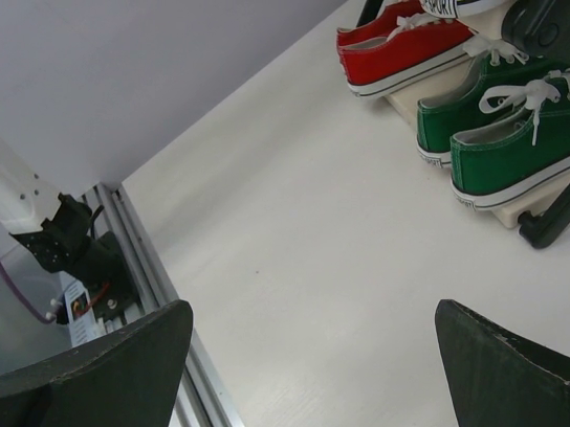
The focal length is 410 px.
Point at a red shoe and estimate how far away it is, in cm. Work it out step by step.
Pixel: (423, 44)
Edge pixels: (396, 26), (418, 78)
Size in the image = sqrt((418 - 396)^2 + (78 - 26)^2) = 56 px
Physical size: about 7.4 cm
Distance = focal length * physical size / size in the image = 410 * 7.4 / 56 = 54.2 cm
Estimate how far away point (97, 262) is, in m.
0.607
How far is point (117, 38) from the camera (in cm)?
75.0
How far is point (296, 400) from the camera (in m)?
0.404
